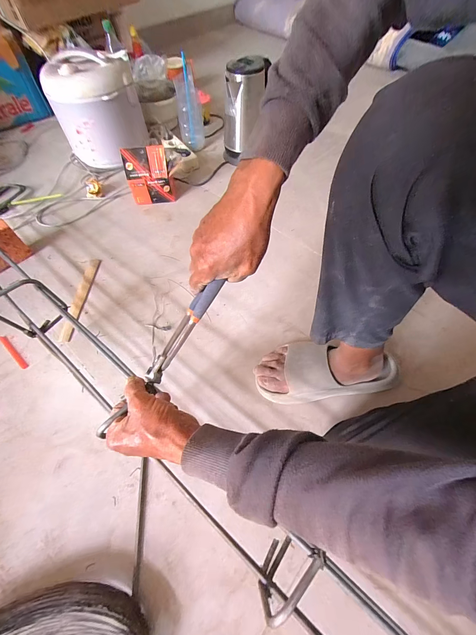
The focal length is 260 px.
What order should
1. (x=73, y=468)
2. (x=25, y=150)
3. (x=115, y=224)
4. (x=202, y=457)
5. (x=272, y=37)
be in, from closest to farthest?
(x=202, y=457) < (x=73, y=468) < (x=115, y=224) < (x=25, y=150) < (x=272, y=37)

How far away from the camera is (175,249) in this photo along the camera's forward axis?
2.401 ft

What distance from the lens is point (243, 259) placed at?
0.901 ft

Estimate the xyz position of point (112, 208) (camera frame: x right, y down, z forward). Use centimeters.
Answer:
(-38.5, -33.5, 80.5)

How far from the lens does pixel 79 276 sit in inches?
26.23

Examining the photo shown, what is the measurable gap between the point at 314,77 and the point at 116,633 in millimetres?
639

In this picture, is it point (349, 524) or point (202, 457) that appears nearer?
point (349, 524)

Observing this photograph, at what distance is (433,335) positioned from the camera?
1.886 feet

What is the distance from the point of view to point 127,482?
17.36 inches

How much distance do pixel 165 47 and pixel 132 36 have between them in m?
0.872

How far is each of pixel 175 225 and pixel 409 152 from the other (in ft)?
2.271

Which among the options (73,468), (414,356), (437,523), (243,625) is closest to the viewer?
(437,523)

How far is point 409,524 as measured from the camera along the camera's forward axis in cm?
16.6

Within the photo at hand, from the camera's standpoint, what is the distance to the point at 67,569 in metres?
0.386

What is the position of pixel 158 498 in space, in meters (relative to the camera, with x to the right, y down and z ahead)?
(-0.132, 0.301, 0.437)

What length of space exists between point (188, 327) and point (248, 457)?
0.512 feet

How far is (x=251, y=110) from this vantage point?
77.0 cm

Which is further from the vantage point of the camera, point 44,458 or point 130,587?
point 44,458

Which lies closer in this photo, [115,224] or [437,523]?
[437,523]

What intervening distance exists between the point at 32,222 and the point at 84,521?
77.2 cm

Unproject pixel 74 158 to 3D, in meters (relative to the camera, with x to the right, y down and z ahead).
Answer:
(-0.552, -0.536, 0.885)

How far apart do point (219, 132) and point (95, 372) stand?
989mm

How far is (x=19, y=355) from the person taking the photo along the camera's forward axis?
559 mm
